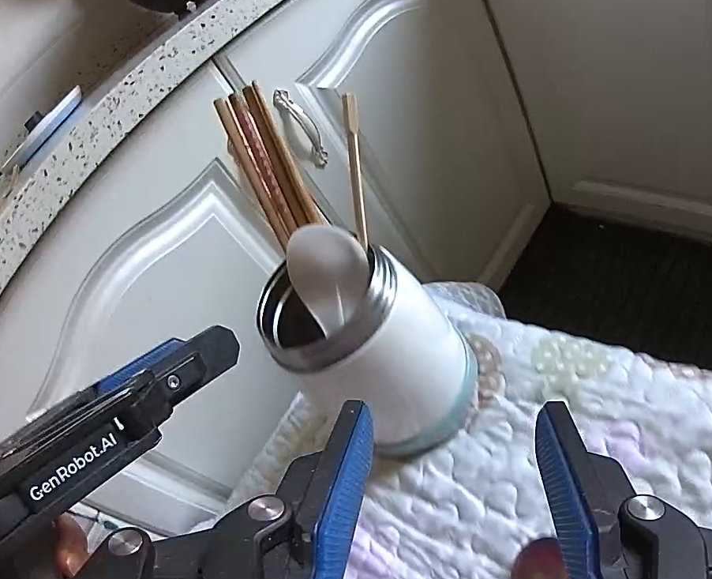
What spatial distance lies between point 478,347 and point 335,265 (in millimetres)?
134

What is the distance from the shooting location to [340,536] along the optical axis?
81 millimetres

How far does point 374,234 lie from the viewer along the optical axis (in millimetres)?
655

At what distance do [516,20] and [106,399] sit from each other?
0.781 meters

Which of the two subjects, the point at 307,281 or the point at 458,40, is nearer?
the point at 307,281

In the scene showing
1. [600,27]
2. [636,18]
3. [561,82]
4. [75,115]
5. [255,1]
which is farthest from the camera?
[561,82]

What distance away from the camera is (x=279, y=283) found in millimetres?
294

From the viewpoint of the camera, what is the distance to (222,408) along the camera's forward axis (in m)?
0.549

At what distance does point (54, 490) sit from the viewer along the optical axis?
0.371 ft

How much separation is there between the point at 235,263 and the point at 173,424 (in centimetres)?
19.3

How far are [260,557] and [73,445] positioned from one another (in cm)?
8.6

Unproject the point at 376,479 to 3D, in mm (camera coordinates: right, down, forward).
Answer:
(11, 130, 317)

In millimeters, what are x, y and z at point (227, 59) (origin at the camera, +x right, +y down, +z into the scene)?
(-138, -228, 443)

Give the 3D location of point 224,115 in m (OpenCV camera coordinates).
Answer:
(-0.082, -0.102, 0.273)

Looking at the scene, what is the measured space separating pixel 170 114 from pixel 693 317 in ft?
2.829

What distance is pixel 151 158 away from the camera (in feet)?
1.389

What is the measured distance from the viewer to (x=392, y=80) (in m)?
0.601

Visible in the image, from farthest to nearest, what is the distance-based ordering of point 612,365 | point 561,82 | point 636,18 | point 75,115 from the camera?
point 561,82 → point 636,18 → point 75,115 → point 612,365

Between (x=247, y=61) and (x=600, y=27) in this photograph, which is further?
(x=600, y=27)

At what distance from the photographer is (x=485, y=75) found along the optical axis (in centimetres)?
72.7

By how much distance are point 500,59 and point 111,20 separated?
27.59 inches

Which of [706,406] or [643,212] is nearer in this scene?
[706,406]

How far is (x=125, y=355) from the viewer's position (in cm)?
45.4
